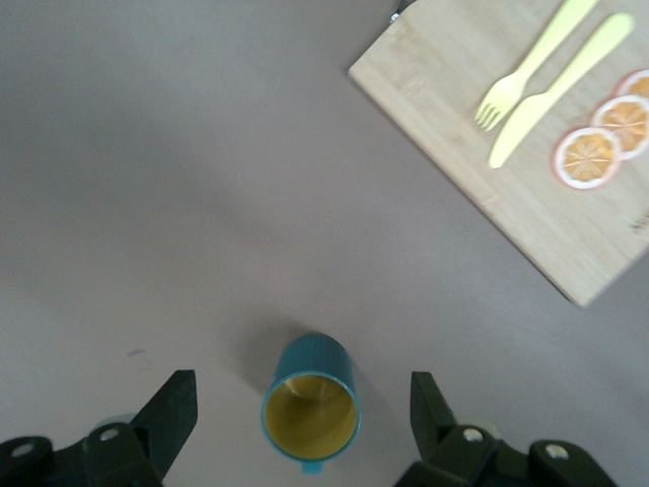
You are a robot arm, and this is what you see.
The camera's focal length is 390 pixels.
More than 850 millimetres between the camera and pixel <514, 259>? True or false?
False.
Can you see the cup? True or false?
True.
